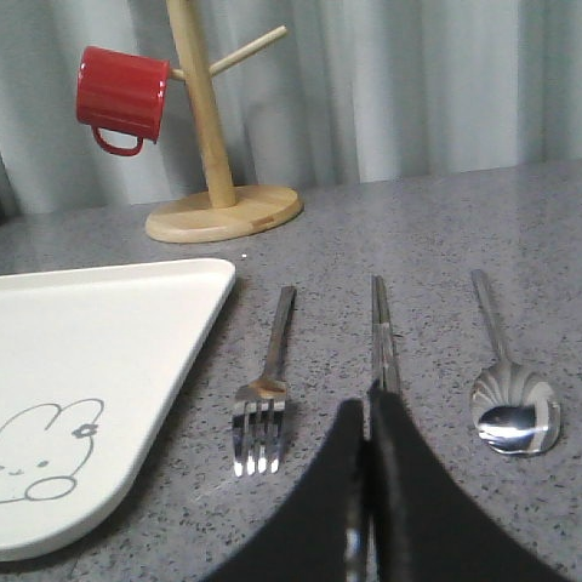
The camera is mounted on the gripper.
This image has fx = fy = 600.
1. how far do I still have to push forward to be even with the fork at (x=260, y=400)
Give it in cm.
13.0
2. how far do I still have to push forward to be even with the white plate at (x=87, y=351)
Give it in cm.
21.9
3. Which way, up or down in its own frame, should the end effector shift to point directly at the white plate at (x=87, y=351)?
down
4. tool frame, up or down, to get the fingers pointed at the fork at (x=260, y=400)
down
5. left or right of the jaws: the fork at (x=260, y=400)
left
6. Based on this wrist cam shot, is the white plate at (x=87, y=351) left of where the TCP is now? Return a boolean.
True
